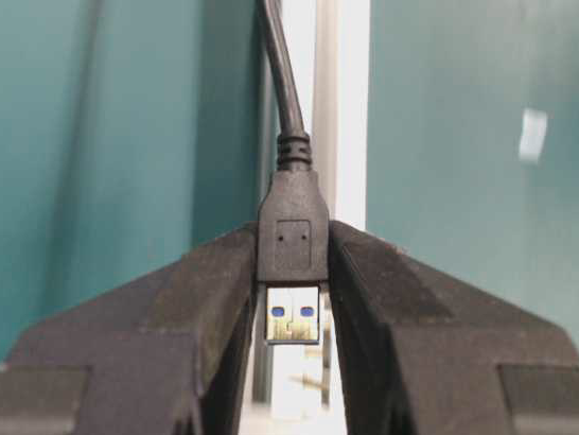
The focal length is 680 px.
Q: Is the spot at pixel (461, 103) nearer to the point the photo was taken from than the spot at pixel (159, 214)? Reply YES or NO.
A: NO
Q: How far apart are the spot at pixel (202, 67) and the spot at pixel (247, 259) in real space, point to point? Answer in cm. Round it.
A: 13 cm
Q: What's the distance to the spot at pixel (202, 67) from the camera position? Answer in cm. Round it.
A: 23 cm
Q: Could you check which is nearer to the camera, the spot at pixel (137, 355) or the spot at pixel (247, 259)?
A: the spot at pixel (137, 355)
